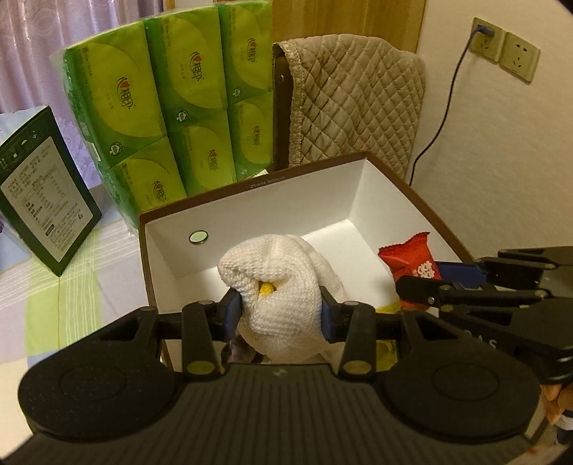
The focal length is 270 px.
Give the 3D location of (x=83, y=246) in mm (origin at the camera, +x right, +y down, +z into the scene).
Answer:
(-291, 30, 320)

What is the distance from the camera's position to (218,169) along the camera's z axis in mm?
355

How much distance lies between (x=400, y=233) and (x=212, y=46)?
11.37 inches

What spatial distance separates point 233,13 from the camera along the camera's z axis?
0.221 m

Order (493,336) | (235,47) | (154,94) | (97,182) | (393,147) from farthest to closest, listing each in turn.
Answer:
(393,147) → (97,182) → (235,47) → (154,94) → (493,336)

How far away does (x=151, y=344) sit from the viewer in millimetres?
72

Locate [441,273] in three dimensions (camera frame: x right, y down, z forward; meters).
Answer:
(0.124, 0.035, 0.175)

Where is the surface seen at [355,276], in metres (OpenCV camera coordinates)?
(0.091, 0.059, 0.309)

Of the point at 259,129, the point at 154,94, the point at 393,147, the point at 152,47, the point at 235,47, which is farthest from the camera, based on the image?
the point at 393,147

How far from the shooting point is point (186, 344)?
0.070 meters

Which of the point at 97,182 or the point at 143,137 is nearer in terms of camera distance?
the point at 143,137

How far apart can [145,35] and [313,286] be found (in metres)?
0.255

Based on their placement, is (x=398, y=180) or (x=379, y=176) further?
(x=379, y=176)

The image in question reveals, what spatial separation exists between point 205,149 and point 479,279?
12.49 inches

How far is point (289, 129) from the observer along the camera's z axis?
45.2cm

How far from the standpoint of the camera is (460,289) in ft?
0.416

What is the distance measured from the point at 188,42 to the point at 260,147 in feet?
0.675

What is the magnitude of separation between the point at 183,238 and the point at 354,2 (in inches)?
20.24

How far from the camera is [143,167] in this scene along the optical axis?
10.35 inches

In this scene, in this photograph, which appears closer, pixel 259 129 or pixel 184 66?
pixel 184 66

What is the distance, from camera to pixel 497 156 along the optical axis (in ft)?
1.464

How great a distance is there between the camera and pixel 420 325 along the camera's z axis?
8.1cm

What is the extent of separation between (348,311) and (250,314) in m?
0.053
